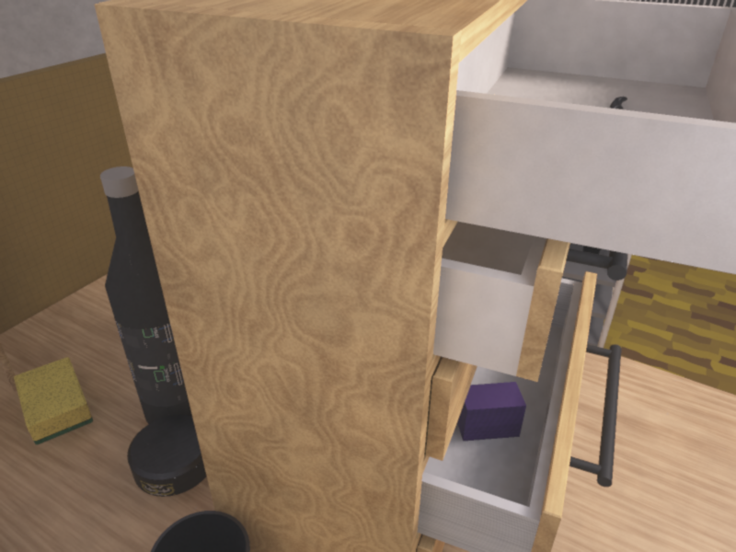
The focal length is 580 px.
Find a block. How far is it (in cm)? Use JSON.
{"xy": [492, 411], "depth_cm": 50.0}
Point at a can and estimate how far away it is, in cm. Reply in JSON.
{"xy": [166, 456], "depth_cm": 59.1}
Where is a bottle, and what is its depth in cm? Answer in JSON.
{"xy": [141, 303], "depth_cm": 56.2}
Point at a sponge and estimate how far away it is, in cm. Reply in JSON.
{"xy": [51, 400], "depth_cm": 65.8}
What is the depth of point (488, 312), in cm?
31.5
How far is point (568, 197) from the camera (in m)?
0.265
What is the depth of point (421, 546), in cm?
45.5
